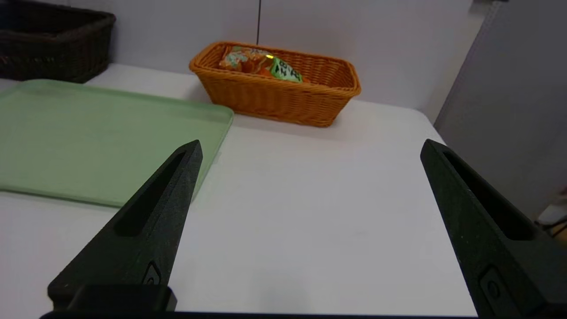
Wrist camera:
As for pixel <176, 204> and pixel <39, 24>, the farther away is pixel <39, 24>.
Pixel <75, 55> is at a depth of 51.0 cm.
Of the two, pixel <34, 273> and pixel <60, 69>, the one nearest the camera is pixel <34, 273>.
Relative to the camera, pixel <546, 149> is deeper than pixel <170, 105> by 16.7 cm.
Measured in 3D, the distance from pixel <60, 69> to pixel <39, 24> is 20.2 cm.
The Euclidean distance from pixel <170, 105> to pixel <34, 273> measures 34.0 cm.
A string stretched from pixel <75, 55> to pixel <176, 204> would measure 57.7 cm.
